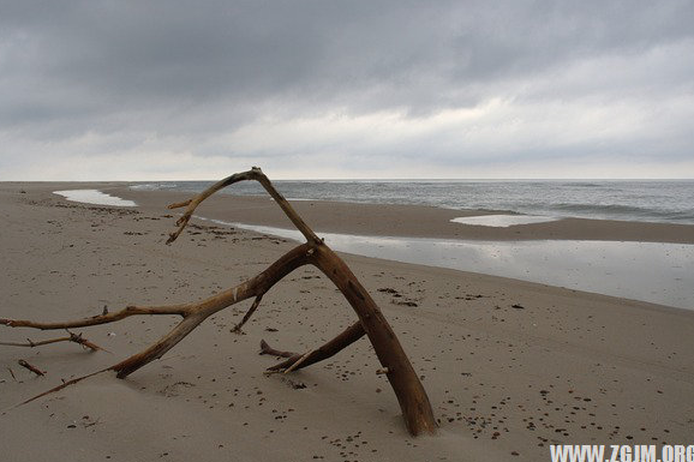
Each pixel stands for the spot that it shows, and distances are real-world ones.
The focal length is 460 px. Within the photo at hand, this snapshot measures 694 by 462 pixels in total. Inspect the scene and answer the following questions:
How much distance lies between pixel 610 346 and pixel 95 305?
6.98 meters

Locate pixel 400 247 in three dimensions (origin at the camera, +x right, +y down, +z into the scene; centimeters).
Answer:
(170, 54, 1469)

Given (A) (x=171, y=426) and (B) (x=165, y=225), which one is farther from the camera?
(B) (x=165, y=225)

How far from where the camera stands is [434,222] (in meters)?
21.6

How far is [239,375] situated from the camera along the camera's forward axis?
4488 mm

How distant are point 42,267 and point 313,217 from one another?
1531 centimetres

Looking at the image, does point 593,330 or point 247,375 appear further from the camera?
point 593,330

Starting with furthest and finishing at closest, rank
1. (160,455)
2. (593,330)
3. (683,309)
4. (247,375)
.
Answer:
(683,309) > (593,330) > (247,375) > (160,455)

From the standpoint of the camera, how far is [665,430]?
3807 millimetres

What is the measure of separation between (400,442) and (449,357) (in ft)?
6.78

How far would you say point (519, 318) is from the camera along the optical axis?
22.8ft

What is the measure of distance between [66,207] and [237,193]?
84.6 ft

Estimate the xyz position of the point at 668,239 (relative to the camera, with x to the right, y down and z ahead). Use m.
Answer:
(11.69, 0.31, 16.99)

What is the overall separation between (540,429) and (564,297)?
5.16 meters

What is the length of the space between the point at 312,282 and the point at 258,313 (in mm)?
2209

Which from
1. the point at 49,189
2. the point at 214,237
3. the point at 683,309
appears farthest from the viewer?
the point at 49,189

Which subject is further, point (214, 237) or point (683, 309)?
point (214, 237)

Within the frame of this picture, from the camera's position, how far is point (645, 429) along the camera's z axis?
3810 mm

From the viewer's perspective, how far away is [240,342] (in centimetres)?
543

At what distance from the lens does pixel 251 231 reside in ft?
58.1

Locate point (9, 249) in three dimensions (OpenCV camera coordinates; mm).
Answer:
(-7565, 405, 10128)

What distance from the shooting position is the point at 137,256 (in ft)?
34.2

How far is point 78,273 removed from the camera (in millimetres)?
8398
